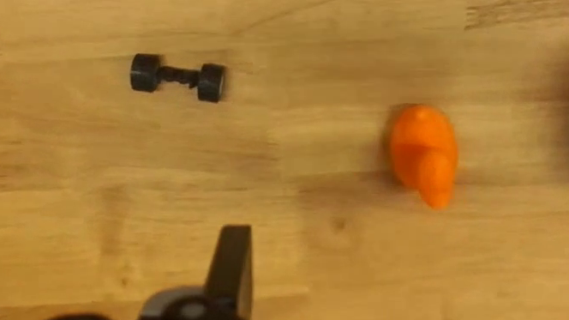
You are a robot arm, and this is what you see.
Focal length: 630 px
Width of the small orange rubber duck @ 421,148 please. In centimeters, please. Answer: 4 centimeters
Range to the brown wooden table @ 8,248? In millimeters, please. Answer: About 401 millimeters from the camera.
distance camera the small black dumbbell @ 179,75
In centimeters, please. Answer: The small black dumbbell @ 179,75 sits about 35 centimeters away.
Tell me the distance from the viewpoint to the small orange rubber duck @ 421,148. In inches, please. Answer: Somewhere near 13 inches.
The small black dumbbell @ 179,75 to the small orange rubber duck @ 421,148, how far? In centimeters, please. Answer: About 14 centimeters apart.
